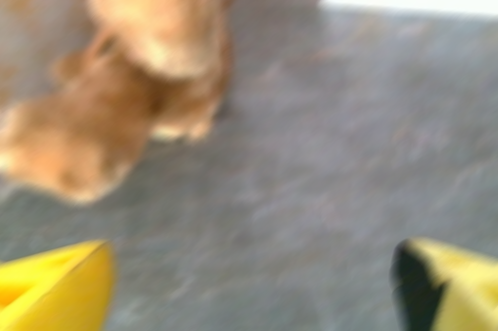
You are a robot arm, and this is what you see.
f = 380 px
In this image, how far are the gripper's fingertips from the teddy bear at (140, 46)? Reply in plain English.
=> Distance from the fingertips to the teddy bear at (140, 46): 12.4 cm.
